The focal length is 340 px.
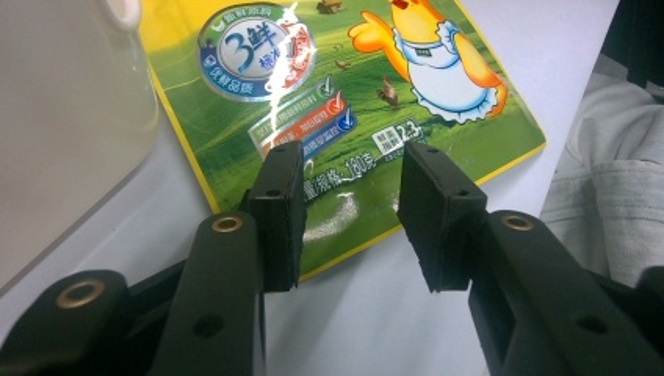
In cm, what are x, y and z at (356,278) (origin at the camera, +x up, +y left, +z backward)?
(-3.0, -0.9, -11.2)

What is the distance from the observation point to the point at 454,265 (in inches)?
3.12

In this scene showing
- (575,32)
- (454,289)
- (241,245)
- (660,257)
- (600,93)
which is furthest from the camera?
(600,93)

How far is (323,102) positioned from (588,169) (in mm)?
219

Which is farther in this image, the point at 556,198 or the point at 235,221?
the point at 556,198

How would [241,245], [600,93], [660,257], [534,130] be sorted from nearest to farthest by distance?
[241,245]
[534,130]
[660,257]
[600,93]

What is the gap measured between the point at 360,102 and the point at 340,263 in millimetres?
55

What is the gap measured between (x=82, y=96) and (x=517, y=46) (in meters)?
0.20

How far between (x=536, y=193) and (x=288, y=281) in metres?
0.12

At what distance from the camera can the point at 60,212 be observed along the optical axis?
0.09 meters

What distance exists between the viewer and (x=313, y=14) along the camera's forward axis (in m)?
0.13

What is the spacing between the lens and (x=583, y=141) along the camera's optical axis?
0.26m

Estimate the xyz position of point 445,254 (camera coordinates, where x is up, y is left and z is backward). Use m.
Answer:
(-0.016, -0.027, -0.078)

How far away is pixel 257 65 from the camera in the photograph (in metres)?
0.11

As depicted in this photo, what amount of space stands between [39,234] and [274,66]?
0.263ft

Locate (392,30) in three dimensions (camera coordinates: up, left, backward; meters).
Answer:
(0.062, -0.025, -0.134)

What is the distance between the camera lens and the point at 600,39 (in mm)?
202

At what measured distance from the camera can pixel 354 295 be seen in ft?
0.36

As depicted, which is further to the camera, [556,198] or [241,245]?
[556,198]

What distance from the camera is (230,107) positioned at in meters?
0.11

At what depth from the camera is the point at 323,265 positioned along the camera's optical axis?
105 millimetres

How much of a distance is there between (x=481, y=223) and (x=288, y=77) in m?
0.07

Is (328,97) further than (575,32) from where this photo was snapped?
No
